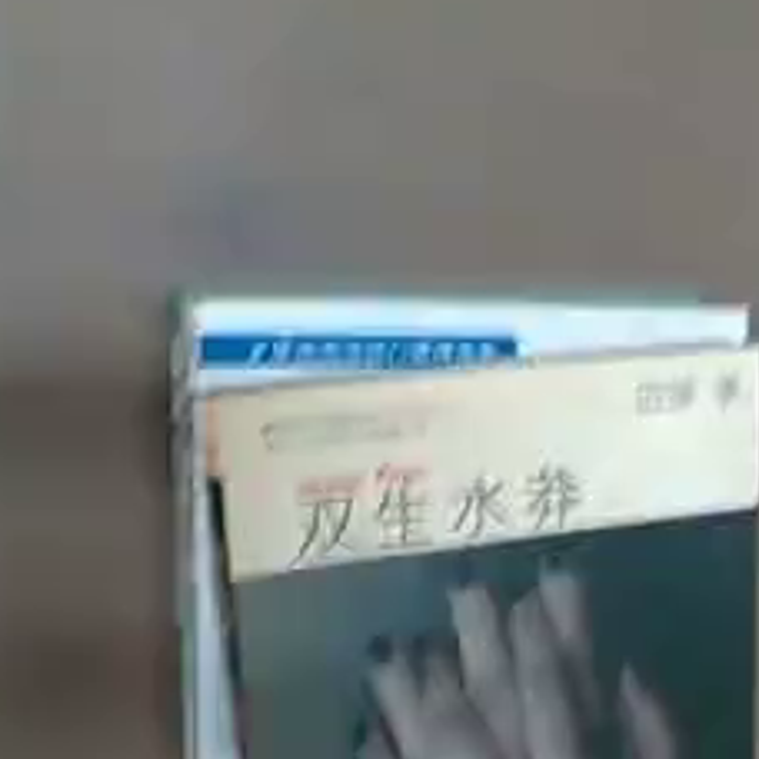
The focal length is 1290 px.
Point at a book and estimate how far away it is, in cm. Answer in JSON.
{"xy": [497, 564], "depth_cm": 37.3}
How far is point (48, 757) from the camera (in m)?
0.398
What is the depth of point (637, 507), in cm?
38.5
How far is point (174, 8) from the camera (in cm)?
36.3
